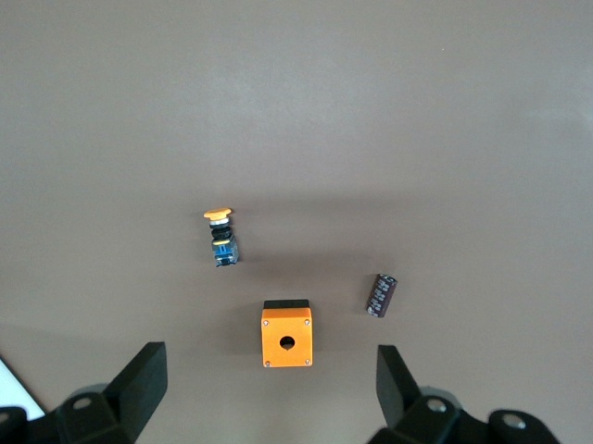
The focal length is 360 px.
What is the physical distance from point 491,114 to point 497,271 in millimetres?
245

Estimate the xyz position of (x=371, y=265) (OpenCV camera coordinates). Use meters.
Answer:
(0.113, 0.065, 0.560)

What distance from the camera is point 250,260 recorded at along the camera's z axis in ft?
1.810

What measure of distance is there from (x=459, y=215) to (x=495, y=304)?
0.169m

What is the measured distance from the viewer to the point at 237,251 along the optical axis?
54.7 cm

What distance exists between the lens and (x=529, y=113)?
0.519 m

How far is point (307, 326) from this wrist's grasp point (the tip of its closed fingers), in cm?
36.2

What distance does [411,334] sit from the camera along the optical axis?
0.589 metres

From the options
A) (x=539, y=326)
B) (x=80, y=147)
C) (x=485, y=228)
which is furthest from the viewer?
(x=539, y=326)

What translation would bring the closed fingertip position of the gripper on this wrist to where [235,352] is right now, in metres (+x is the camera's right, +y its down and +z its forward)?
(-0.092, 0.152, 0.421)

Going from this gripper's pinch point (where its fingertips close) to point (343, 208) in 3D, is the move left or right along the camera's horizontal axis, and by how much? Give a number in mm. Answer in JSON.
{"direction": "right", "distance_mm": 78}

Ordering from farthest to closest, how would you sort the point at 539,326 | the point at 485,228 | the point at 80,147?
the point at 539,326 → the point at 485,228 → the point at 80,147

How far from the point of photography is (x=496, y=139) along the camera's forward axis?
0.525m

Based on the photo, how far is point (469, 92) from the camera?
509 millimetres

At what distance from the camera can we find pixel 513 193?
0.544 m

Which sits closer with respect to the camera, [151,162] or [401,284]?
[151,162]

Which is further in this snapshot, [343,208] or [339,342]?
[339,342]

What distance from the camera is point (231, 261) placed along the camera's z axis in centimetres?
52.0

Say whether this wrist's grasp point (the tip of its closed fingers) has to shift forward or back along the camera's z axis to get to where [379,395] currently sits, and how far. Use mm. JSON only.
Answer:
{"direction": "back", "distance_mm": 20}

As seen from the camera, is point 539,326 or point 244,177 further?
point 539,326

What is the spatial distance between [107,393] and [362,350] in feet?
1.747

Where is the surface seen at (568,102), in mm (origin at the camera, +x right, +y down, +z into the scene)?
(393, -177, 517)

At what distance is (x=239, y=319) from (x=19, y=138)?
0.412 meters

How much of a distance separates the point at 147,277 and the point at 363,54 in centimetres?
45.7

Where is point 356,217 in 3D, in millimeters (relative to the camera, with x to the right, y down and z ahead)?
(87, -8, 543)

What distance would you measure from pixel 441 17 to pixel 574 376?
63.2 centimetres

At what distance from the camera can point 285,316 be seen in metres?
0.518
